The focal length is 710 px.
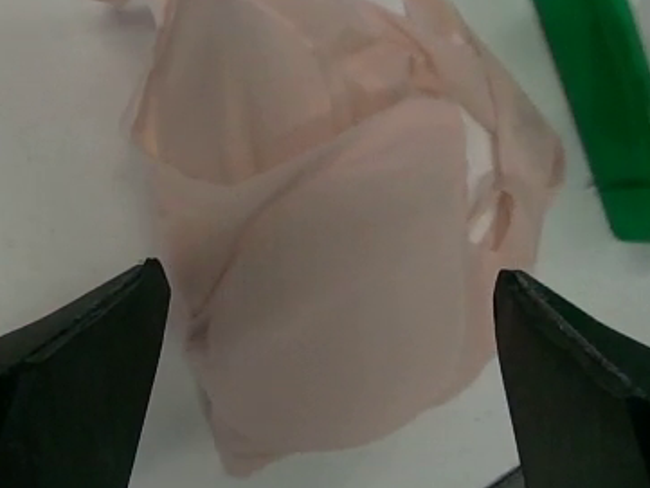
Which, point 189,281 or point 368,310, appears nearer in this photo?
point 189,281

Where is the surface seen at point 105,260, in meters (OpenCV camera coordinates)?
(-0.083, 0.006, 0.272)

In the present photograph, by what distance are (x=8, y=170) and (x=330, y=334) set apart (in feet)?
0.441

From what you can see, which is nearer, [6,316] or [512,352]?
[512,352]

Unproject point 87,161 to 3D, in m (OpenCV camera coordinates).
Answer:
(-0.090, -0.032, 0.269)

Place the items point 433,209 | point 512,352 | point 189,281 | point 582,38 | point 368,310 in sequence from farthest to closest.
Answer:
point 582,38, point 433,209, point 368,310, point 189,281, point 512,352

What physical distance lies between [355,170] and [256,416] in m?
0.102

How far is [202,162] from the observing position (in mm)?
238

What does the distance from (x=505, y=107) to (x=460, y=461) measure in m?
0.182

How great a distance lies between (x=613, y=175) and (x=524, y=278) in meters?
0.273

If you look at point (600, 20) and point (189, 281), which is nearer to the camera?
point (189, 281)

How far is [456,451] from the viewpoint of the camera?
35.0 centimetres

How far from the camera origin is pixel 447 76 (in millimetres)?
346

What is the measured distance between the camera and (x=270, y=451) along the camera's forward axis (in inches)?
11.09

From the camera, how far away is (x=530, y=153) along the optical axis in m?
0.373

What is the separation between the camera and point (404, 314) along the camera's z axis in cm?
32.0

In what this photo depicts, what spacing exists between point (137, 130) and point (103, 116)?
0.219 ft

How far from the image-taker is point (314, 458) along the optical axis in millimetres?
314

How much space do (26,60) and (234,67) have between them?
0.253 feet

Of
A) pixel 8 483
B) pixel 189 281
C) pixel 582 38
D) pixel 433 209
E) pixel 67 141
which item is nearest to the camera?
pixel 8 483

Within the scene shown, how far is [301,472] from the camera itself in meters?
0.311

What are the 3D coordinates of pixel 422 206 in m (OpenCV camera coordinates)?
(0.044, -0.017, 0.316)

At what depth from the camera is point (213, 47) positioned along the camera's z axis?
0.233m
